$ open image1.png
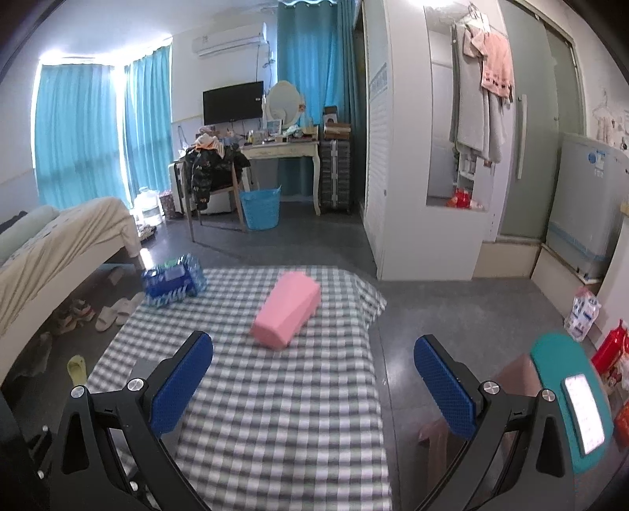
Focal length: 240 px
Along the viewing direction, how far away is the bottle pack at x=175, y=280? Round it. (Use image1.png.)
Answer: Looks like 35 centimetres.
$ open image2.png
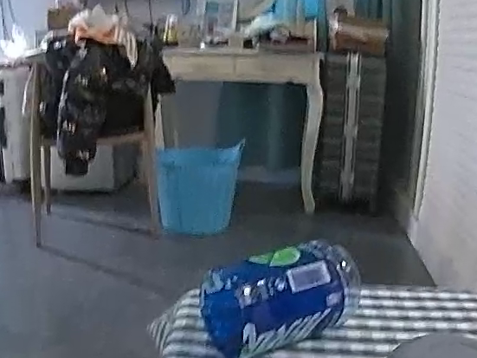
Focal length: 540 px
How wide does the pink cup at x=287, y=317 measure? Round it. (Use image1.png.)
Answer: 6 centimetres
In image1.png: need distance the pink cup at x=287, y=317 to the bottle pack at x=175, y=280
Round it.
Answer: Just about 21 centimetres.
